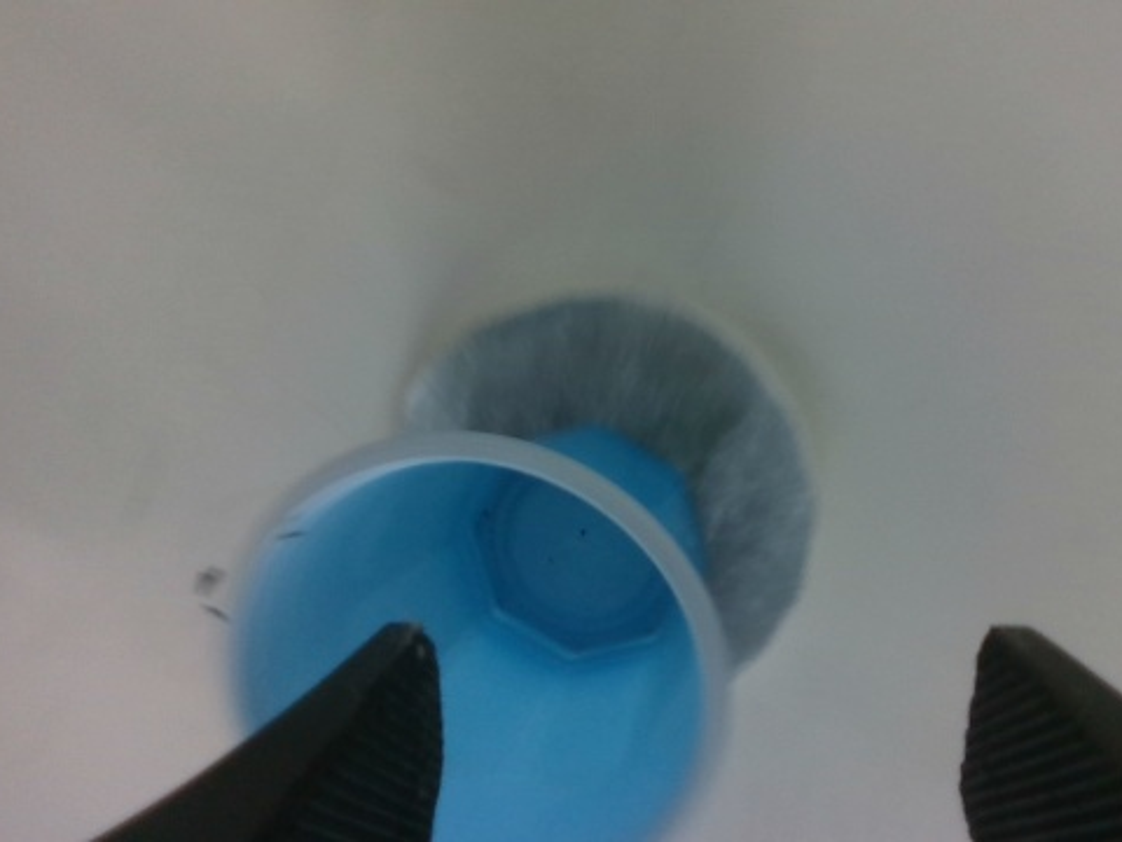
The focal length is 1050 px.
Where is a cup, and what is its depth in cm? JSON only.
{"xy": [485, 613], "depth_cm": 21.7}
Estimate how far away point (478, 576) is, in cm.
21.6
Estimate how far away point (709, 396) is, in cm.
20.1
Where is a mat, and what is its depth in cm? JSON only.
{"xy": [723, 445], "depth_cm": 20.2}
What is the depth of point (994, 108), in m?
0.187
